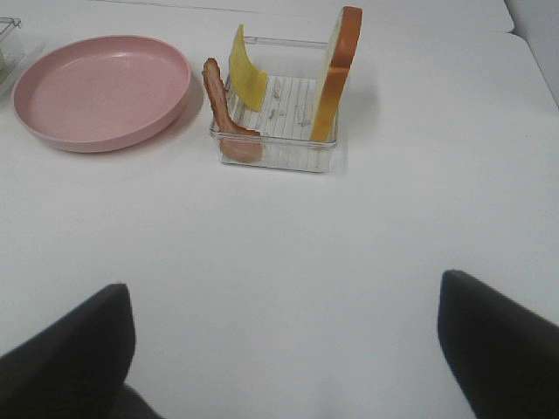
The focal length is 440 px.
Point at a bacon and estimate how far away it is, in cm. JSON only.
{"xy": [241, 150], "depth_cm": 46.3}
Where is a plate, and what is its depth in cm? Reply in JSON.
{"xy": [103, 93], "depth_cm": 55.0}
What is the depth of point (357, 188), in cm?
46.5
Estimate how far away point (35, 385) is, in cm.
7.5
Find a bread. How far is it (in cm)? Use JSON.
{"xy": [344, 37], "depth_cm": 41.7}
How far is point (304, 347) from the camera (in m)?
0.356
